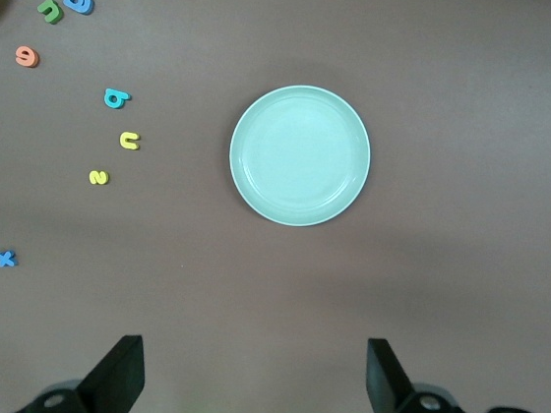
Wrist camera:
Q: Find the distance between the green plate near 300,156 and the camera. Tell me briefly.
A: Approximately 55.9 cm.
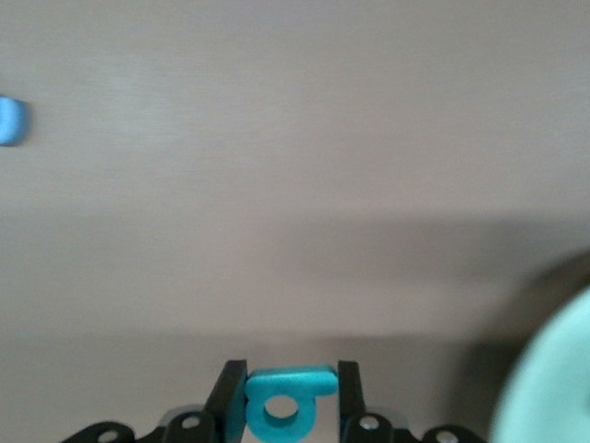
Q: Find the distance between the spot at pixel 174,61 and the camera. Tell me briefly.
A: Approximately 21.0 cm.
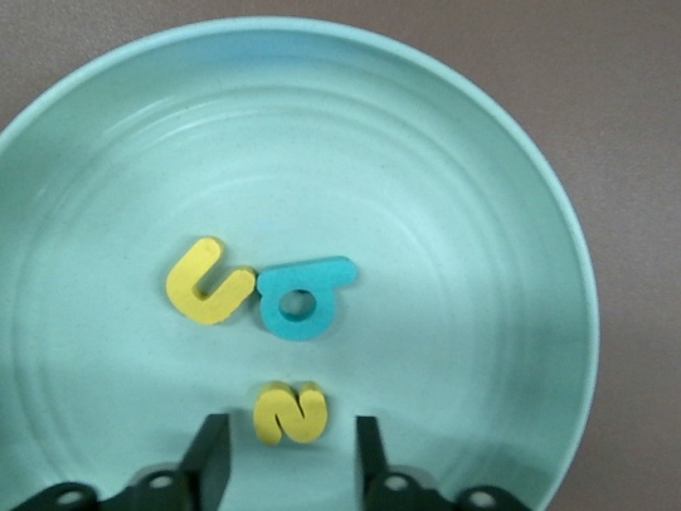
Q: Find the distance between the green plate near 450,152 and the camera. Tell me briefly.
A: Approximately 15.1 cm.
